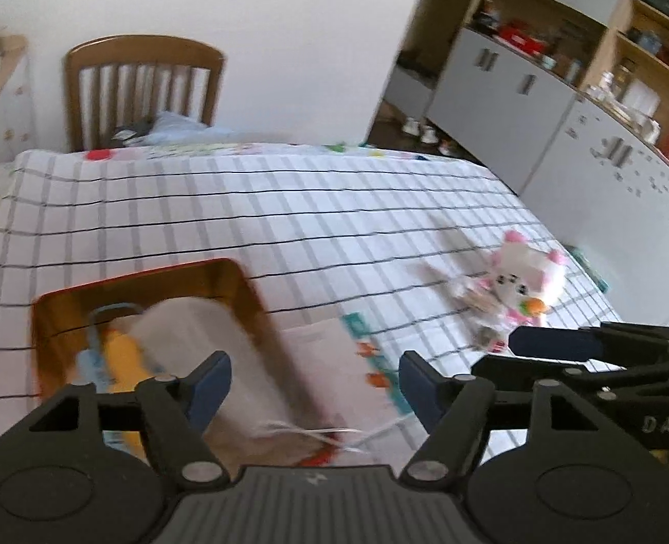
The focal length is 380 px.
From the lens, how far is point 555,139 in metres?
1.940

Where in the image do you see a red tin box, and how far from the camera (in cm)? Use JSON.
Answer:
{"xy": [250, 294], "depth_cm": 31.1}

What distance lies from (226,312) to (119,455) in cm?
23.5

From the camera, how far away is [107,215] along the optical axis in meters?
0.383

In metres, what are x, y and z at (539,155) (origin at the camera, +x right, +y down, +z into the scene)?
(1.270, -0.711, 2.062)

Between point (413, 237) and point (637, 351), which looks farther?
point (413, 237)

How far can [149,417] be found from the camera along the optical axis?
0.240ft

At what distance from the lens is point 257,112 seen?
124.6 cm

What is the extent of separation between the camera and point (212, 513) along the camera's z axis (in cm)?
4.8

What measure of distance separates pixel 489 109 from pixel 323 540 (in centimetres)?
272.1

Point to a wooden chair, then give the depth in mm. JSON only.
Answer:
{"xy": [142, 83], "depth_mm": 914}

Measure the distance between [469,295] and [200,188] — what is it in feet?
1.177

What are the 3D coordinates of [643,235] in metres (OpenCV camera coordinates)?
(1.686, -0.189, 1.591)

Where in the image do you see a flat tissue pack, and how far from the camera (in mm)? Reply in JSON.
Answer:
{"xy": [345, 366], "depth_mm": 326}

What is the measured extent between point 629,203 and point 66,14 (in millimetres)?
2547

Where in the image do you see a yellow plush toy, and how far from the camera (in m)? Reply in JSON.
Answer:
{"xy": [122, 361], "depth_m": 0.231}

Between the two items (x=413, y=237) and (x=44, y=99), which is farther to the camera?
(x=44, y=99)

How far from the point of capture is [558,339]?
198mm

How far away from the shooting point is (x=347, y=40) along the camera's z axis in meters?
1.189

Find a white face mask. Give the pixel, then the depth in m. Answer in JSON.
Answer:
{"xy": [212, 335], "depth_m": 0.258}

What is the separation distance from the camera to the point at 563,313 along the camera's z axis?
52.8 cm

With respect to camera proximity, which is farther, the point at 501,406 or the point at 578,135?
the point at 578,135
